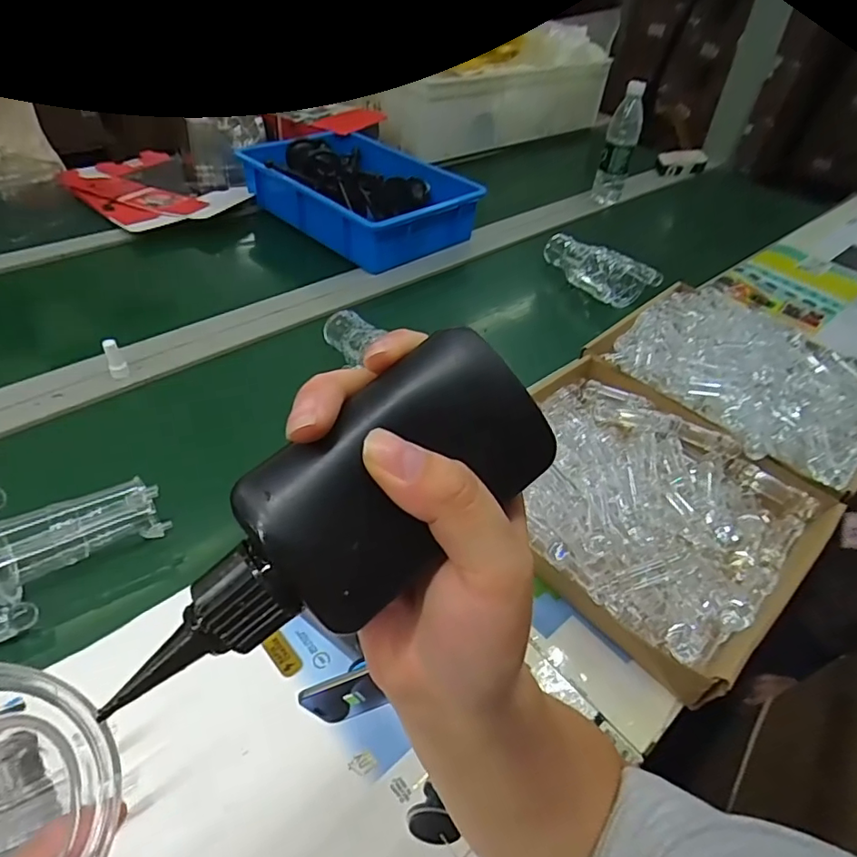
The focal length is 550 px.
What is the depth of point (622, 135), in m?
1.180
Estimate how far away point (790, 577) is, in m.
0.522
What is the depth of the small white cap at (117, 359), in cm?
66.6
